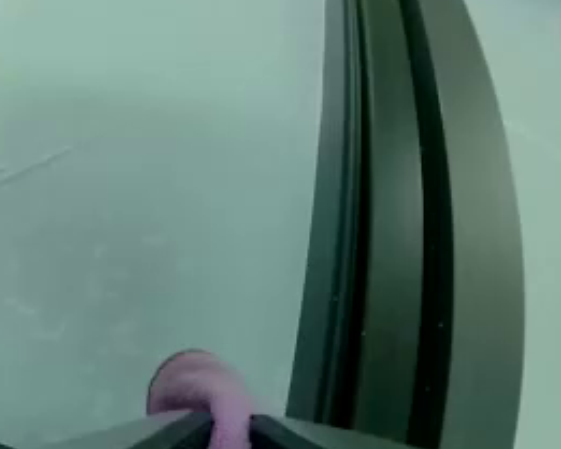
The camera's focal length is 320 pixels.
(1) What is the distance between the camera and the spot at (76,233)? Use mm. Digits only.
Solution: 204
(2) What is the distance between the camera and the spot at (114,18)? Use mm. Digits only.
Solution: 269
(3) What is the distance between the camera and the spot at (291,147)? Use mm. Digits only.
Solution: 260
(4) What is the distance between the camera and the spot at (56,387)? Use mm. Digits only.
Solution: 170
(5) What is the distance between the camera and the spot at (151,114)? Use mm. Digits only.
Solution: 244
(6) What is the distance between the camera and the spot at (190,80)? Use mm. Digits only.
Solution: 261
